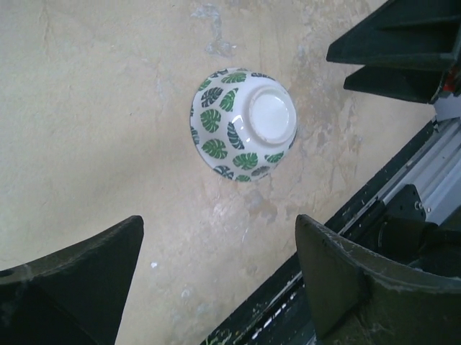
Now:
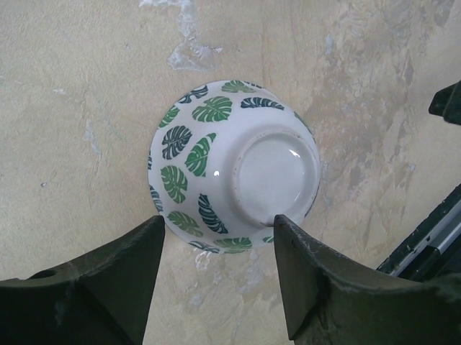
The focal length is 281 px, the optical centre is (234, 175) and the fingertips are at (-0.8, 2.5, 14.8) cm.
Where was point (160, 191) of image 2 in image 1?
[199, 129]
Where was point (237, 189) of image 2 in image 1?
[251, 117]
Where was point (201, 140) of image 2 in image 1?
[229, 92]
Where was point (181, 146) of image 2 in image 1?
[216, 97]
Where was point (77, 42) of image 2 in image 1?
[156, 33]
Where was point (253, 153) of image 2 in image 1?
[259, 100]
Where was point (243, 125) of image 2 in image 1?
[253, 84]
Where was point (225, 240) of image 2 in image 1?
[241, 155]
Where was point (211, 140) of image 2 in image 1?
[235, 91]
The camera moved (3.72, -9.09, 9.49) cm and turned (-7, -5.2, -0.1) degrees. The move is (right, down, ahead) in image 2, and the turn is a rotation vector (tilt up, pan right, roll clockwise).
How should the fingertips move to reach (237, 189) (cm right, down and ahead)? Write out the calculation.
Match in image 1: (251, 117)
Lens distortion: small
Without the rotation = (251, 117) rotated by (7, 5.2, 0.1) degrees = (278, 79)
Disparity in y = 79 - 189 = -110 px
Pixels from centre = 79 - 175 = -96 px
Depth = (focal length · move down - pixels from centre · move ahead) / disparity = (281 · (-9.09) - (-96) · 9.49) / (-110) = (-2554.29 - (-911.04)) / (-110) = -1643.25 / (-110) = 14.9 cm
Right of the camera = (x - centre x) · depth / focal length = (237 - 234) · 14.9 / 281 = 0.2 cm
Down from the camera = (y - centre y) · depth / focal length = (189 - 175) · 14.9 / 281 = 0.7 cm
Offset = (right, down, depth) - fingertips = (0.2, 0.7, 14.9) - (-0.8, 2.5, 14.8) = (1.0, -1.8, 0.1) cm
Would closing now pinch that exact spot? maybe
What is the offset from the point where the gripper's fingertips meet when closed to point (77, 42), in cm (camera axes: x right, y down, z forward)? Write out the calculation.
Match in image 1: (156, 33)
Lens distortion: small
Without the rotation = (156, 33) rotated by (7, 5.2, 0.1) degrees = (179, -10)
Disparity in x = 179 - 77 = 102 px
Pixels from centre = 179 - 234 = -55 px
Depth = (focal length · move right - pixels from centre · move ahead) / disparity = (281 · 3.72 - (-55) · 9.49) / 102 = (1045.32 - (-521.95)) / 102 = 1567.27 / 102 = 15.4 cm
Right of the camera = (x - centre x) · depth / focal length = (77 - 234) · 15.4 / 281 = -8.6 cm
Down from the camera = (y - centre y) · depth / focal length = (42 - 175) · 15.4 / 281 = -7.3 cm
Offset = (right, down, depth) - fingertips = (-8.6, -7.3, 15.4) - (-0.8, 2.5, 14.8) = (-7.8, -9.8, 0.6) cm
Would closing now pinch that exact spot? no
